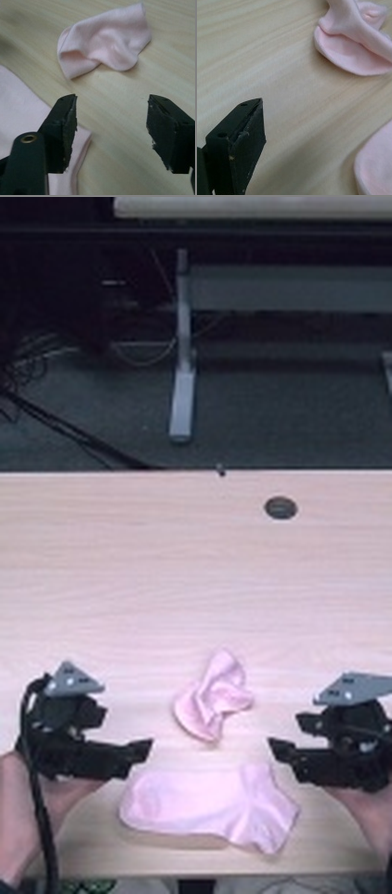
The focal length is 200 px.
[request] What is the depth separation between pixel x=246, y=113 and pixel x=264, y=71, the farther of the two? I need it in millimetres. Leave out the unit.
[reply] 79
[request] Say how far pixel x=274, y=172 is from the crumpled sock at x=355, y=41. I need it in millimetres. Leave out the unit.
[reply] 120
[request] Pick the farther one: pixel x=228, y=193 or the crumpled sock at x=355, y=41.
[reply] crumpled sock at x=355, y=41
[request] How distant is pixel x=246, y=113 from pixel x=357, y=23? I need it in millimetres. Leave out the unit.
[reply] 113
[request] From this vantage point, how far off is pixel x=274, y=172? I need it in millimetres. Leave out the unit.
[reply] 135
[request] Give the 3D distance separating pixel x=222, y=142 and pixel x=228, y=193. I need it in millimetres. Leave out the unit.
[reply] 18
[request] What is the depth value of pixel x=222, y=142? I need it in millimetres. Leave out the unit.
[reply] 68
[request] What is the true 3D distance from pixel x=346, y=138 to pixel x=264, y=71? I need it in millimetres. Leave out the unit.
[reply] 83
